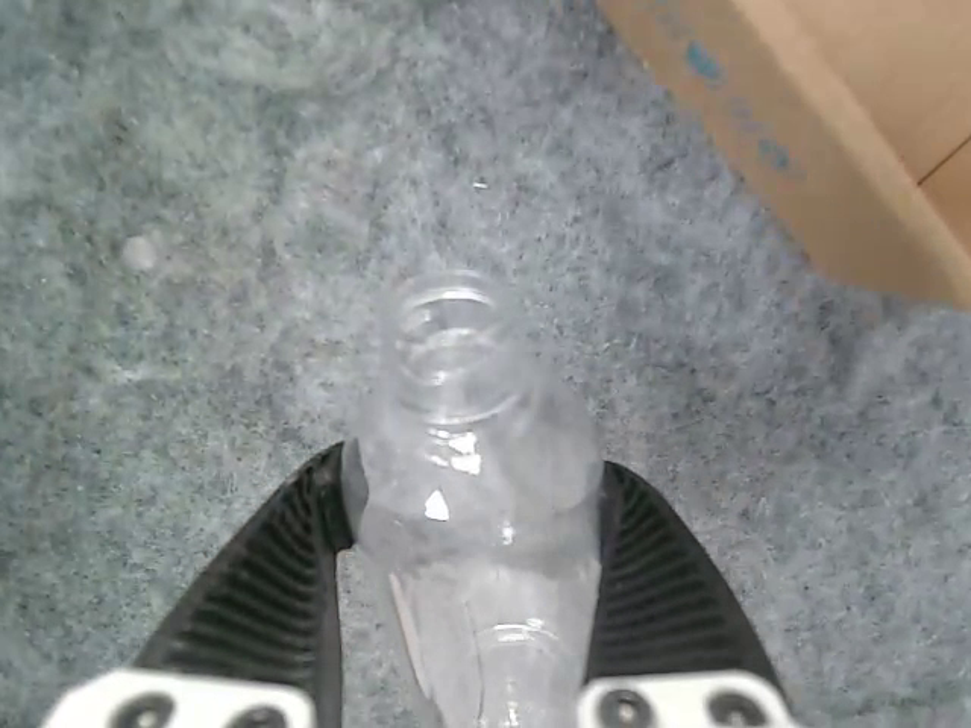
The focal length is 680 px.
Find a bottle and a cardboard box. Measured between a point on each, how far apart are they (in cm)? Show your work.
Bottle: at (474, 466), depth ≈ 12.2 cm
Cardboard box: at (835, 102), depth ≈ 11.5 cm
Gap across the image ≈ 8.6 cm
Depth gap = 12.2 - 11.5 = 0.7 cm
Distance = √(gap across the image² + depth gap²) = √(8.6² + 0.7²) = 8.6 cm
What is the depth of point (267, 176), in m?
0.16
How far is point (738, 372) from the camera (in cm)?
17.7
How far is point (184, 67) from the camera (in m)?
0.15
